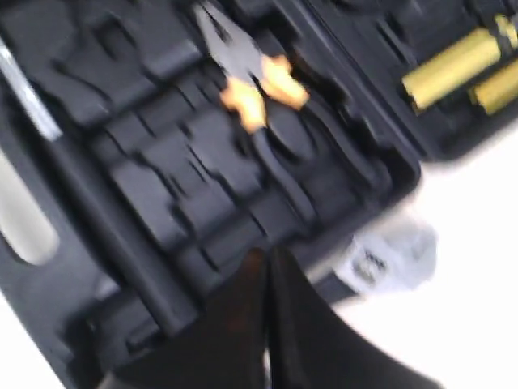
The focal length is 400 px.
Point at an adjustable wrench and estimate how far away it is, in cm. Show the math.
Pixel: (388, 258)
Opposite edges: (375, 230), (401, 290)
Apparent span = sqrt((401 - 375)^2 + (290 - 230)^2) = 65 px
Actual span: about 3.7 cm
Depth = focal length * actual span / apparent span = 400 * 3.7 / 65 = 22.8 cm
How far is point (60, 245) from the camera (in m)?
0.208
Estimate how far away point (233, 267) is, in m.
0.220
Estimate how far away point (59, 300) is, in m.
0.206
